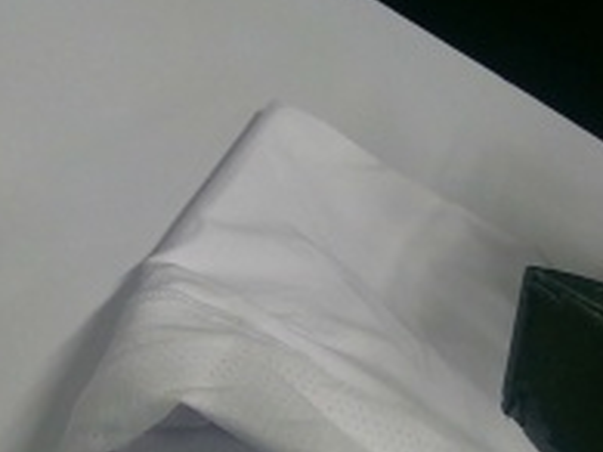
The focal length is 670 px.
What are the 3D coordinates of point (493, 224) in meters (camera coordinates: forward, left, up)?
(0.341, -0.088, 0.000)

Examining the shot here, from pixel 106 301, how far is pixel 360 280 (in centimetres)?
10.4

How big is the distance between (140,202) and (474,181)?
0.640 ft

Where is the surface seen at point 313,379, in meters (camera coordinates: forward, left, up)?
(0.172, -0.003, -0.039)

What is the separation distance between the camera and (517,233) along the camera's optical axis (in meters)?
0.35

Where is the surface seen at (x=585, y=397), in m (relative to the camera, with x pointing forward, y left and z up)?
(0.088, -0.034, -0.021)

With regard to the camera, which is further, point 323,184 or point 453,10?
point 453,10

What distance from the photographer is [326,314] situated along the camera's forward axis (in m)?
0.24

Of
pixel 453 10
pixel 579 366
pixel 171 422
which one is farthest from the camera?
pixel 453 10

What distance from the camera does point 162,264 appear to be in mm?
209

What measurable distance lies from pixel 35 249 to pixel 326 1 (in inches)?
11.76

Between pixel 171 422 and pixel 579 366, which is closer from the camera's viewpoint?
pixel 579 366

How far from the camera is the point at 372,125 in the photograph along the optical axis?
35.2 centimetres

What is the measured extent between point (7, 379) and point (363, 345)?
0.399 ft

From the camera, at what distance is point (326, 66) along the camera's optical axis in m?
0.37

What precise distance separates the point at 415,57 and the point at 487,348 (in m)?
0.23

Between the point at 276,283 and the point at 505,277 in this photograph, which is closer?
the point at 276,283

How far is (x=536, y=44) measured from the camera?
551 millimetres

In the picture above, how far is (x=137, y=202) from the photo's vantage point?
228 millimetres

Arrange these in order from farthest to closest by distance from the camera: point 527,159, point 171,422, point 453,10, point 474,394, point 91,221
point 453,10
point 527,159
point 474,394
point 91,221
point 171,422

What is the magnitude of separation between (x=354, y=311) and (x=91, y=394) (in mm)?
119

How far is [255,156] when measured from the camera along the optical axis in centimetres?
28.0

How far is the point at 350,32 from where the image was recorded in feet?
1.38
